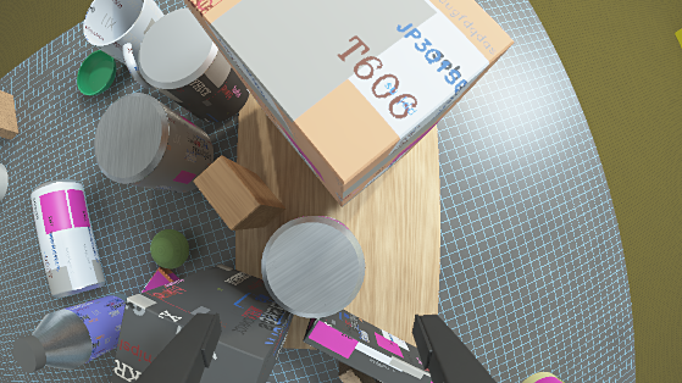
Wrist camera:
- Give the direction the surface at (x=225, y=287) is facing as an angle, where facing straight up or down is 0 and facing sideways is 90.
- Around 90 deg
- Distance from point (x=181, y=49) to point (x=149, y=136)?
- Around 7.2 centimetres
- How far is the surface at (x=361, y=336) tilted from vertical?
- Around 1 deg
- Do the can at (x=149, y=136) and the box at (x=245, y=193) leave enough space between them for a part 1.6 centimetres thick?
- Yes
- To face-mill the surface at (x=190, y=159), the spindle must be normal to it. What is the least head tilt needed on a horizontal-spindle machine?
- Around 0 deg
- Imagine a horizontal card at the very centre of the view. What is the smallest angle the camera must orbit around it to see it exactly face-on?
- Around 4 deg
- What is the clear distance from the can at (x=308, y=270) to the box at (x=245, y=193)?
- Around 2.0 centimetres
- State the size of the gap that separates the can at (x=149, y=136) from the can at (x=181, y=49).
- Around 0.8 centimetres
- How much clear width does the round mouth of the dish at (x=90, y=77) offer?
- Around 5.6 centimetres
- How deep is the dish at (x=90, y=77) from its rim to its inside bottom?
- Around 1.5 centimetres
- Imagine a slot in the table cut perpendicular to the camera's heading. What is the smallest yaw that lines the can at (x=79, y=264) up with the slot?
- Around 71 deg
